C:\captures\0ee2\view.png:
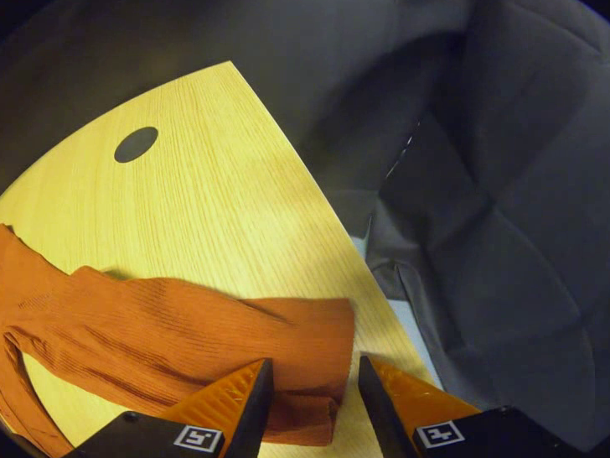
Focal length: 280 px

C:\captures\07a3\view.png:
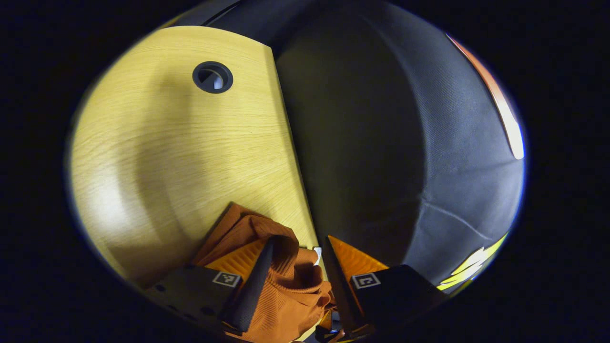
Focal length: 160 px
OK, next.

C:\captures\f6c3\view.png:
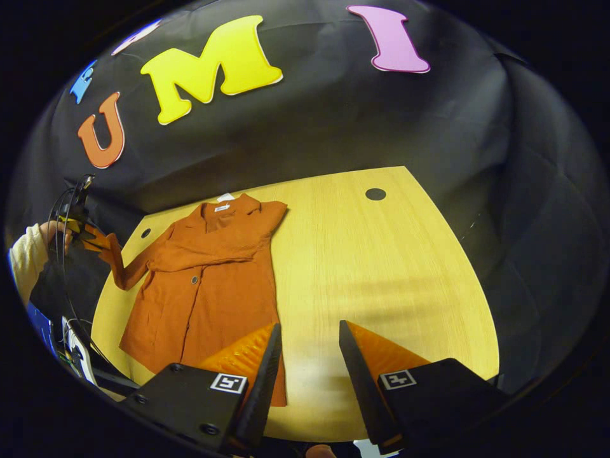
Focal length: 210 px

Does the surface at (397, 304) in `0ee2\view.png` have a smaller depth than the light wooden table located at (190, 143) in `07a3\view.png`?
No
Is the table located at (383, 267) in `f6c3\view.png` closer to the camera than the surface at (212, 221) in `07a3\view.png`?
No
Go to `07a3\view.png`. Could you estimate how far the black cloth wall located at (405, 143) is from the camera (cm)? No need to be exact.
15 centimetres
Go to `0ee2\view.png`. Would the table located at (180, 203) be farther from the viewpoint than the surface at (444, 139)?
No
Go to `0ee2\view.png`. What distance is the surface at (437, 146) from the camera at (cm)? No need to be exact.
46 centimetres
